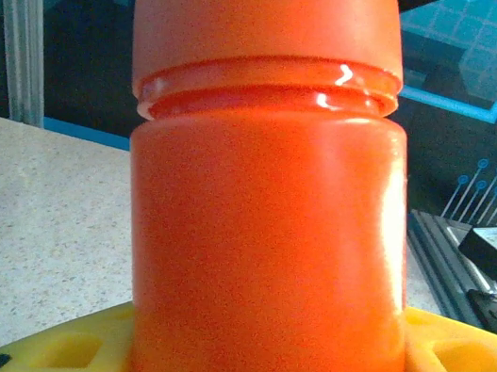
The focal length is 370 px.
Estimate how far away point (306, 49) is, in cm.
5.1
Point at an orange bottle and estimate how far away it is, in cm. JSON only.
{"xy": [268, 160], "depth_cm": 5.1}
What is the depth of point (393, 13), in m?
0.061
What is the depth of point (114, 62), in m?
0.612
